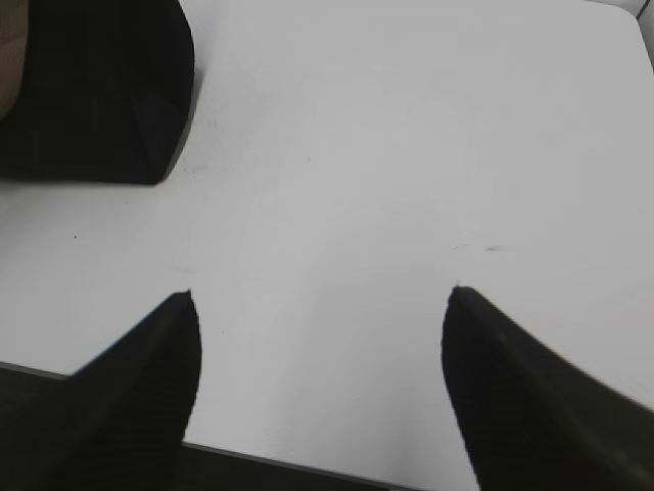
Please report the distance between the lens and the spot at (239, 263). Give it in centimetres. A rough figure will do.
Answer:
37 centimetres
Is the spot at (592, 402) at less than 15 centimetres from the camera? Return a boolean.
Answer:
true
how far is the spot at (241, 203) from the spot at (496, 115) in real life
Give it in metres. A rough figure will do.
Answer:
0.24 metres
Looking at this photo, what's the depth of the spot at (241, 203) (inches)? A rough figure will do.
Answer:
16 inches
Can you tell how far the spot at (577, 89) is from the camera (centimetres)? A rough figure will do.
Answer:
47 centimetres
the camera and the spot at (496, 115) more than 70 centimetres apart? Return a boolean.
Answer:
false
